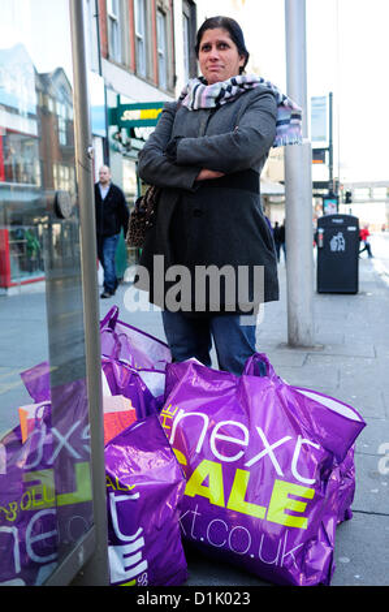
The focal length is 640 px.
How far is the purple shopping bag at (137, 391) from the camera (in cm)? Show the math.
Edge pixels: (102, 358), (159, 412)
Real size ≈ 27.3 cm
Size in the image = sqrt((159 - 102)^2 + (412 - 358)^2) = 79 px
Distance from the camera = focal length * real size / size in the image = 640 * 27.3 / 79 = 221.2 cm
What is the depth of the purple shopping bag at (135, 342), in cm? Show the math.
Edge pixels: (100, 323), (164, 371)
Real size ≈ 33.6 cm
Size in the image = sqrt((164 - 100)^2 + (371 - 323)^2) = 80 px
Distance from the camera = focal length * real size / size in the image = 640 * 33.6 / 80 = 268.8 cm
